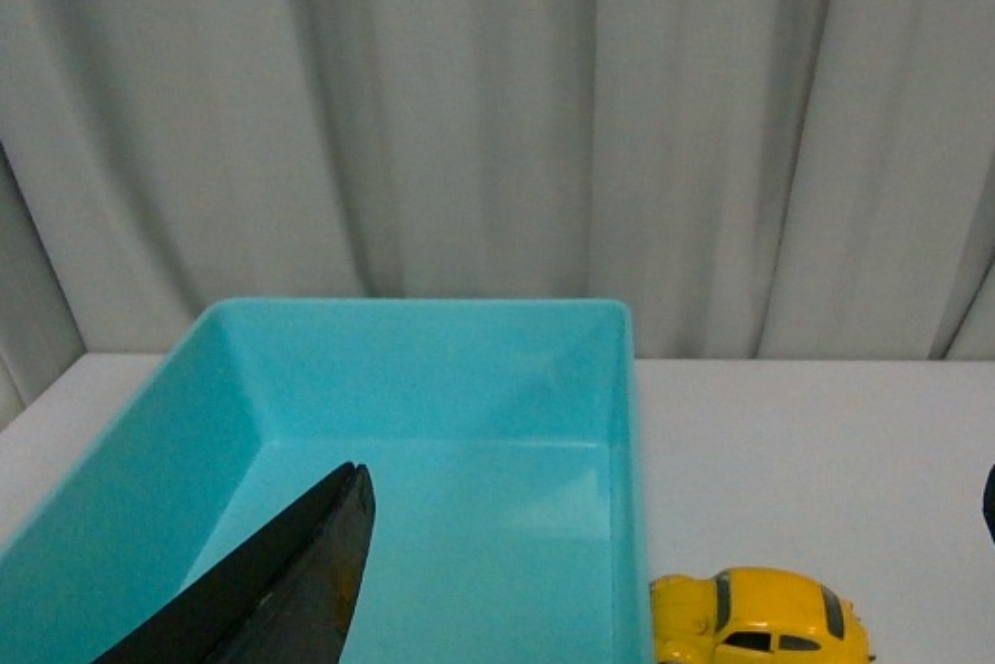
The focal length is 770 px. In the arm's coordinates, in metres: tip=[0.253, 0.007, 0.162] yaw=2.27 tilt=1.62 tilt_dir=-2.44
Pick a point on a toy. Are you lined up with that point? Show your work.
Toy: at (763, 628)
Going straight down, the gripper lands: below the image
Error right in the image ≈ 0.068 m
Error up in the image ≈ 0.153 m
Image right, in the arm's axes = (cos(yaw), sin(yaw)) = (cos(2.27), sin(2.27)) = (-0.644, 0.765)
Image up, in the arm's axes = (-sin(yaw), cos(yaw)) = (-0.765, -0.644)
Move = error right × image right + error up × image up = 0.068 × (-0.644, 0.765) + 0.153 × (-0.765, -0.644) = (-0.161, -0.047) m
Target = tip + move = (0.253, 0.007) + (-0.161, -0.047) = (0.092, -0.040) m
Length of the move = √((-0.161)² + (-0.047)²) = 0.168 m
Lined up (within 0.02 m)? 0.168 ≥ 0.02, so no
